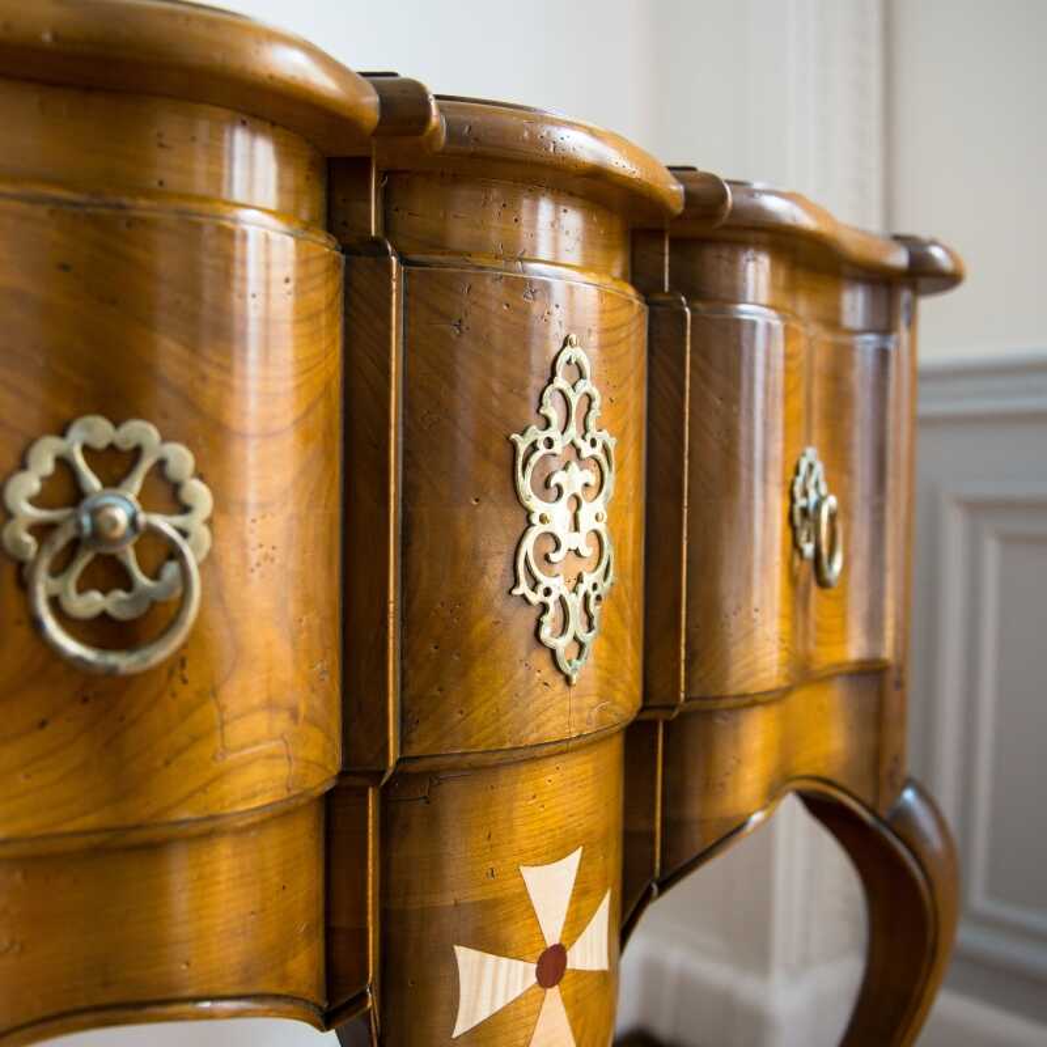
- depth to the drawer @ 744,500: 76.8cm
- d(the drawer @ 744,500, the brass ring @ 98,653): 31.4cm
- more distant: the brass hardware @ 567,511 or the brass ring @ 98,653: the brass hardware
- the point at 45,768 depth value: 55.1cm
- depth of the point at 601,433: 67.6cm
- the point at 72,754 depth: 55.4cm
- line length the point at 45,768 to the brass hardware @ 567,511: 21.0cm
